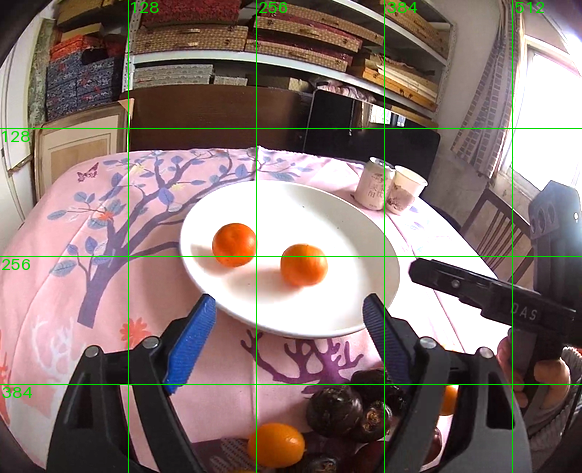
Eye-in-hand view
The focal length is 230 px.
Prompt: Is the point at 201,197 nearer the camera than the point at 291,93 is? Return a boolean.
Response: true

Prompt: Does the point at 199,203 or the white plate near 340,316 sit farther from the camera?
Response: point at 199,203

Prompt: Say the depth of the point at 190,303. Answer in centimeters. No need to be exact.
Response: 19

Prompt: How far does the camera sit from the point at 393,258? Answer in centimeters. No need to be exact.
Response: 26

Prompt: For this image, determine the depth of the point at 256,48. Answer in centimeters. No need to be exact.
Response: 77

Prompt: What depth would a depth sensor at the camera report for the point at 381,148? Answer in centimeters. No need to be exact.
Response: 115

